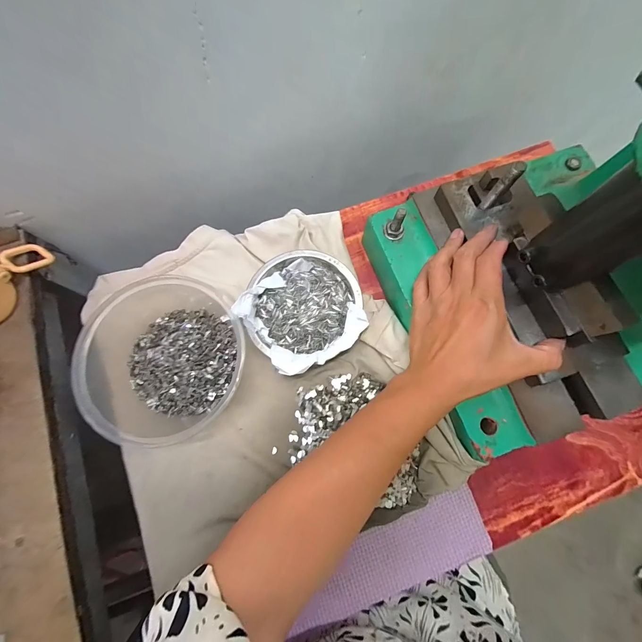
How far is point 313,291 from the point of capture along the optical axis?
13.41 inches

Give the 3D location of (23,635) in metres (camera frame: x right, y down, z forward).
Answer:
(-0.237, 0.251, 0.241)

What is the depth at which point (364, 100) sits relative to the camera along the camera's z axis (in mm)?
378

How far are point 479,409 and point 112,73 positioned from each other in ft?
1.496

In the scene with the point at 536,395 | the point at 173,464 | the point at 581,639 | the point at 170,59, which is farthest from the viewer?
the point at 581,639

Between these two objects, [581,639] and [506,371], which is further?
[581,639]

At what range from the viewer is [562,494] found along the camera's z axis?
0.995 ft

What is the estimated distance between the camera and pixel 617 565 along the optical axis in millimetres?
921

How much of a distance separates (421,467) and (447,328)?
0.477ft

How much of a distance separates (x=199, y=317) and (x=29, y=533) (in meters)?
0.230

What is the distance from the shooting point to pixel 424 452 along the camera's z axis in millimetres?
295

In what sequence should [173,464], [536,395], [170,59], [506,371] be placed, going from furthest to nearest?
[170,59], [173,464], [536,395], [506,371]

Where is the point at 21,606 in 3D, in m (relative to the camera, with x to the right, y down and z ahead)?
(-0.244, 0.233, 0.246)

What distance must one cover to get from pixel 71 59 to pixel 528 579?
59.39 inches

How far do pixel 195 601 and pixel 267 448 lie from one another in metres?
0.133

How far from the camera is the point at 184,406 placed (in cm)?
29.9

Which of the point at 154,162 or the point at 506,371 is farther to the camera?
the point at 154,162

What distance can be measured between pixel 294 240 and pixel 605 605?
4.528 ft

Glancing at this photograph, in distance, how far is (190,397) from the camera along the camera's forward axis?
293 millimetres

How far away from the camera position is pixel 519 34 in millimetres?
339

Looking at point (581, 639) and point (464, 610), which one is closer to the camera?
point (464, 610)

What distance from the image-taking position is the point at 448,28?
0.337 m

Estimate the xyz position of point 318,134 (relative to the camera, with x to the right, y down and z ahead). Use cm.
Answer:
(-0.3, -24.5, 39.7)
